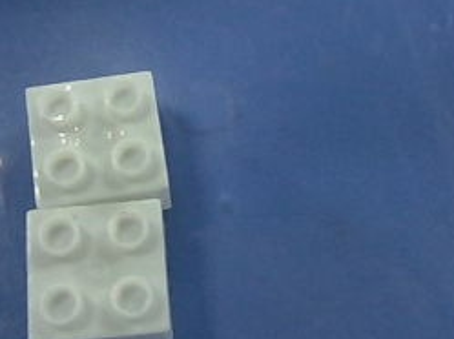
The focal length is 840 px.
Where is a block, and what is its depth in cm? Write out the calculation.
Position in the image: (99, 294)
Edges: (28, 284), (164, 270)
Apparent size = √((164 − 28)² + (284 − 270)²) = 137 px
Actual size ≈ 3.1 cm
Distance from the camera = focal length × actual size / apparent size = 840 × 3.1 / 137 = 19.0 cm
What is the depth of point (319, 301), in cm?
21.6
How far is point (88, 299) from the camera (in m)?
0.194
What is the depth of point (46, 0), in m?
0.244
